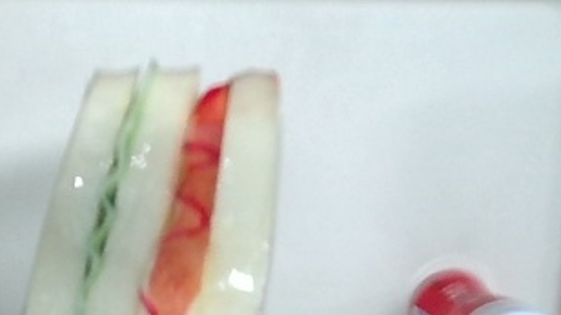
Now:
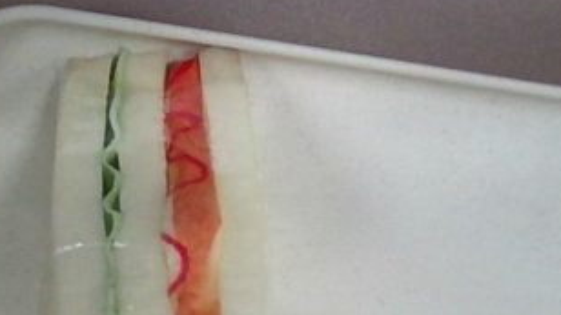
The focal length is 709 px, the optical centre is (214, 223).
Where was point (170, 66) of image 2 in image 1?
moved
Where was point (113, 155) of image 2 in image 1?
moved
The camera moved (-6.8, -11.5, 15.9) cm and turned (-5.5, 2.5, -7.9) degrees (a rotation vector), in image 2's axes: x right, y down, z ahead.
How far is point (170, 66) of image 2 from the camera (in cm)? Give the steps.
Same point in image 1: it moved, so can't triangulate
Estimated depth ≈ 19.0 cm
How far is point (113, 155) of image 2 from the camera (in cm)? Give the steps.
Same point in image 1: it moved, so can't triangulate
Estimated depth ≈ 17.3 cm
